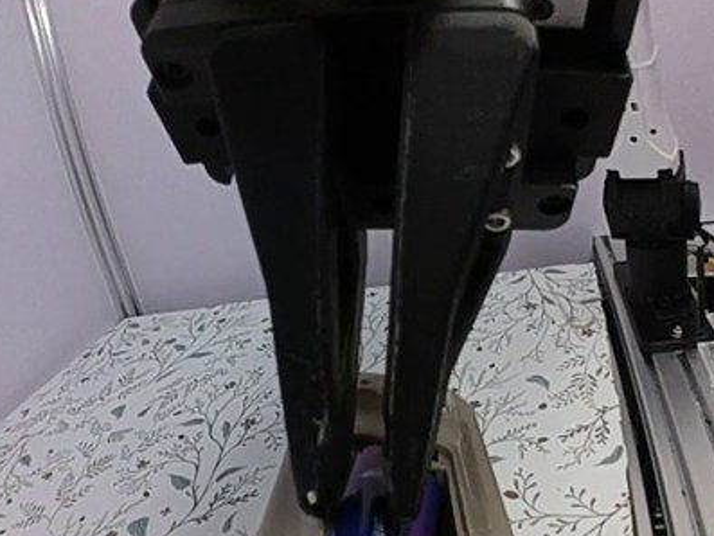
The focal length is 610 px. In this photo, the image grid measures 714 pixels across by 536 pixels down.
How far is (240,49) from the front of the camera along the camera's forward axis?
97mm

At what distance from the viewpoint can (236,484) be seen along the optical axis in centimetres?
45.6

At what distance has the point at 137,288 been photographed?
98.3 centimetres

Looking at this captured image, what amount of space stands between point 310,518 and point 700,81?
761mm

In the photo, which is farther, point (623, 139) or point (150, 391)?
point (150, 391)

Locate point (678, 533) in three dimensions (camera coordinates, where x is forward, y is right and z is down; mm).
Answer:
(298, 186, 153)

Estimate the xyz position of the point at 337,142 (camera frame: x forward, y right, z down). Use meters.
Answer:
(0.107, -0.004, -0.022)

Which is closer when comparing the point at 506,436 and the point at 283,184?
the point at 283,184

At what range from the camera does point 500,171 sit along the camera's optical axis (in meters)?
0.089

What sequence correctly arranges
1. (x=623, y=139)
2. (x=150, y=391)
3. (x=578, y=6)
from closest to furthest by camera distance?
(x=578, y=6)
(x=623, y=139)
(x=150, y=391)

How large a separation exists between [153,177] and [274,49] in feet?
2.822

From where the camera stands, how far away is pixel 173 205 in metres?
0.913

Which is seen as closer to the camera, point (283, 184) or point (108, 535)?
point (283, 184)

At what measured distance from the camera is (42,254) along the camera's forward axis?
2.702 ft

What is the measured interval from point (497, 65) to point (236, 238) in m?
0.830

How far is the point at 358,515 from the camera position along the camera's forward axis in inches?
3.43

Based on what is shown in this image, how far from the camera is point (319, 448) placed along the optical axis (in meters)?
0.086

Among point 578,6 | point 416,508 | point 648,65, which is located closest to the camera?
point 416,508

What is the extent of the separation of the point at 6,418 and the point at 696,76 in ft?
3.170

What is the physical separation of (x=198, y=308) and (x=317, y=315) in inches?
32.74

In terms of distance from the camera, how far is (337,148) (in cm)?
10.7

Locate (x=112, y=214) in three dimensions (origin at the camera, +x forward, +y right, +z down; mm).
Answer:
(942, -397, -89)

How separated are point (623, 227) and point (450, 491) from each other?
0.463 m
